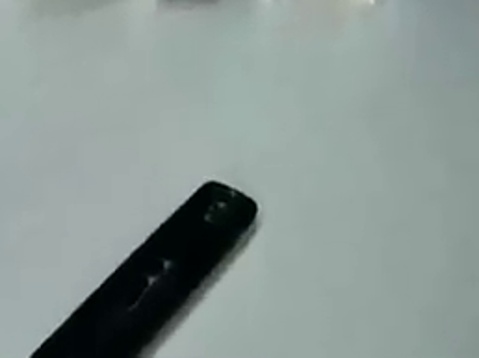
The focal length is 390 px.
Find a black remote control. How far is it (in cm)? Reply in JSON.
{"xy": [140, 297], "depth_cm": 18.4}
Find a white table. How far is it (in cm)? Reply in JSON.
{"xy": [394, 130], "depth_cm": 28.2}
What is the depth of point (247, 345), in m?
0.175
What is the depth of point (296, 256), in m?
0.209
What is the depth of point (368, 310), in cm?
18.4
